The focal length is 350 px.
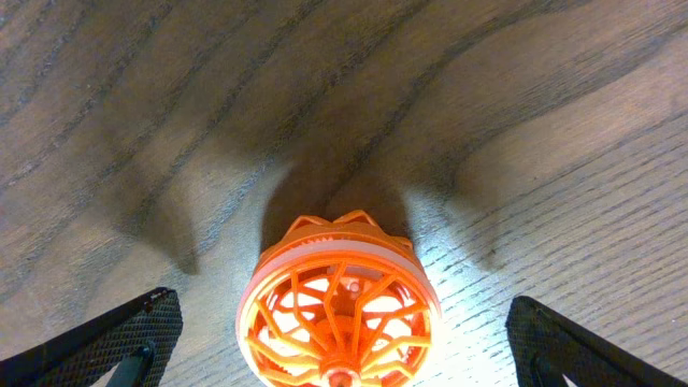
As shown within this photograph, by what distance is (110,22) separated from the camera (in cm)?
8.3

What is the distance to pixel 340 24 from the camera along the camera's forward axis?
83mm

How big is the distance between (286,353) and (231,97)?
0.215 ft

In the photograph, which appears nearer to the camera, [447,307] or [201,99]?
[201,99]

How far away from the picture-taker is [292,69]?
86 millimetres

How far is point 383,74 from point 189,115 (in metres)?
0.05

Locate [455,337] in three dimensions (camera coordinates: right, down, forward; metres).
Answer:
(0.038, 0.048, 0.115)

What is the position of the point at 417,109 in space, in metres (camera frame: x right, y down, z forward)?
(0.020, -0.021, 0.090)

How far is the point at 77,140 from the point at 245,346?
7.0 centimetres

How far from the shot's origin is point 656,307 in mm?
112

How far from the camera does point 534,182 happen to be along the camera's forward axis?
9.7 cm

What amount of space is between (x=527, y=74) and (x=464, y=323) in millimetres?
77

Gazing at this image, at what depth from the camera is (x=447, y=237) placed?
0.10 m

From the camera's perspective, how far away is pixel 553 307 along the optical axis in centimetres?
11.1

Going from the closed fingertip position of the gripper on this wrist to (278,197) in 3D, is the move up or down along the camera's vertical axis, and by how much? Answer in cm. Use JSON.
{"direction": "up", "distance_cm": 3.3}

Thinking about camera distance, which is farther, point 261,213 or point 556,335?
point 261,213

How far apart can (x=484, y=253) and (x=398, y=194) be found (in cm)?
3.3

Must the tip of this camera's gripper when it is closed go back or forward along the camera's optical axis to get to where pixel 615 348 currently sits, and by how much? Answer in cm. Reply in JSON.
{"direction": "back", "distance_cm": 2.8}

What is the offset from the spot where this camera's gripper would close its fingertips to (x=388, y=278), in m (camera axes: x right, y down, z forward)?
(0.011, -0.015, -0.016)

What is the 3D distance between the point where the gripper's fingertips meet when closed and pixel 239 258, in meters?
0.04

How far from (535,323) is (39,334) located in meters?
0.15

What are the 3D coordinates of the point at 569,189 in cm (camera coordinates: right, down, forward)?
(6.4, -0.1, 9.7)

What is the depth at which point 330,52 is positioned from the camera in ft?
0.28

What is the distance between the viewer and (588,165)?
95 mm

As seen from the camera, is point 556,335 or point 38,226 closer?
point 556,335
